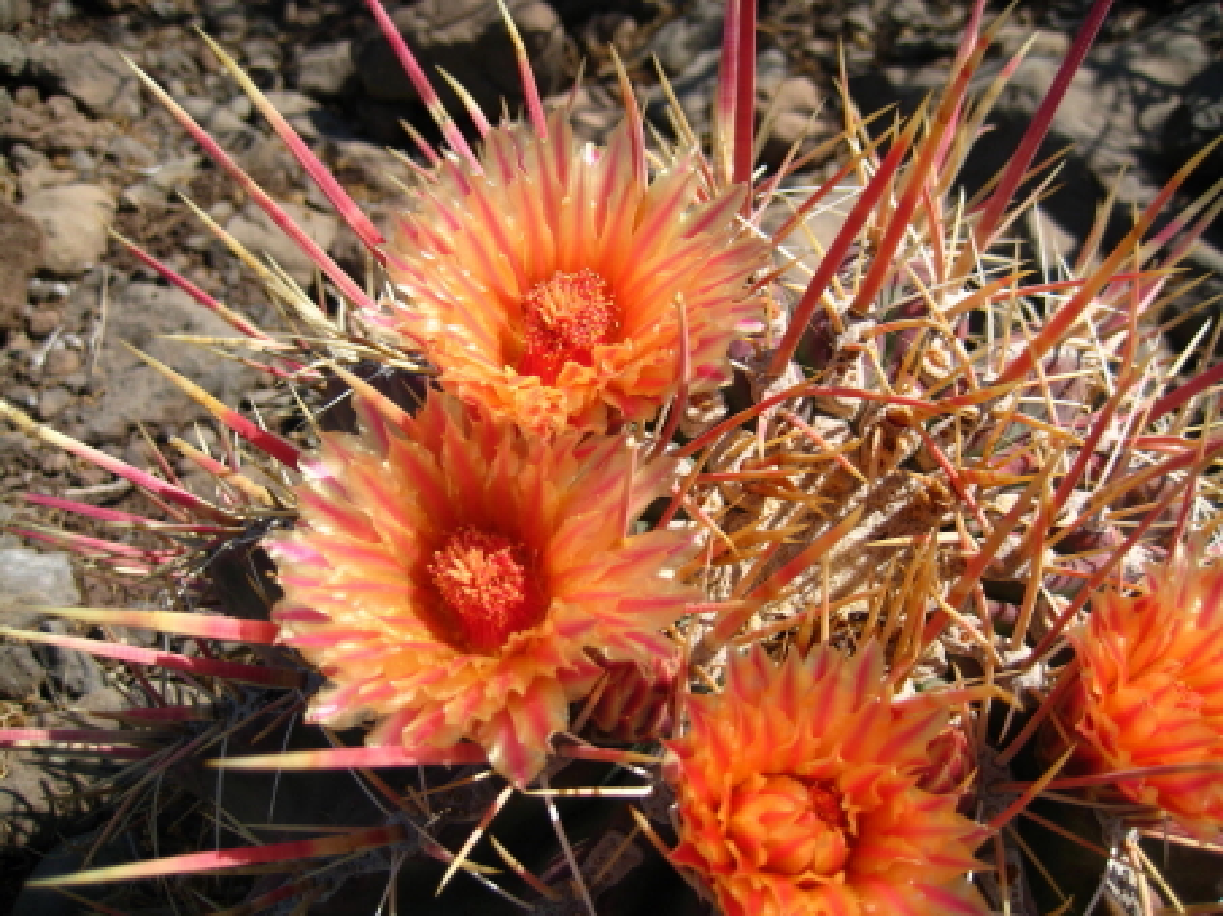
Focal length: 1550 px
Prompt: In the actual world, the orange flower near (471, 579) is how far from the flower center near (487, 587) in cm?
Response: 0.3

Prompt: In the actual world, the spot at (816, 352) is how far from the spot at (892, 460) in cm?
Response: 2.2

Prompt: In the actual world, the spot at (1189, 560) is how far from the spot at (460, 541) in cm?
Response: 10.7

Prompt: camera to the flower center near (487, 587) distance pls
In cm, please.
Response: 21.8

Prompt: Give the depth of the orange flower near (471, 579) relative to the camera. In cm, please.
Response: 21.8

